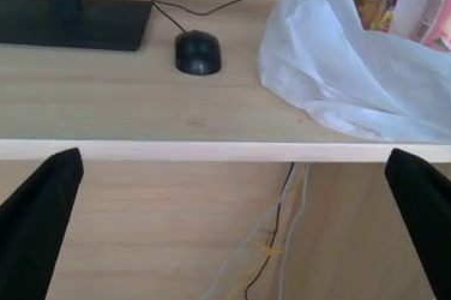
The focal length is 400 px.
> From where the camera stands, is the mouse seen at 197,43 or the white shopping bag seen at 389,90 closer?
white shopping bag
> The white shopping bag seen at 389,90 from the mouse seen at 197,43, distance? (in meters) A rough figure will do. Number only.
0.21
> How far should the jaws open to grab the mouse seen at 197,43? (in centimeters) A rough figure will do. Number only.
5
